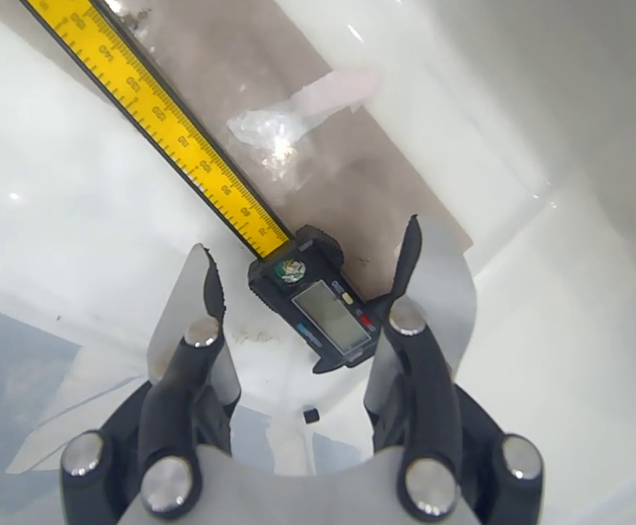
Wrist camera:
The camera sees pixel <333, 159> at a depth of 5 inches.
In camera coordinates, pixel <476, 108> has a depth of 5 inches.
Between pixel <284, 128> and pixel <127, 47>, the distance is 2 inches.
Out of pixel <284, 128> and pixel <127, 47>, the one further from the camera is pixel <284, 128>.
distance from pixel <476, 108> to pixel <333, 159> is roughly 2 inches
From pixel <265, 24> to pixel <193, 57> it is 1 inch.
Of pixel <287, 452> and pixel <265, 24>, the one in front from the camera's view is pixel <265, 24>.
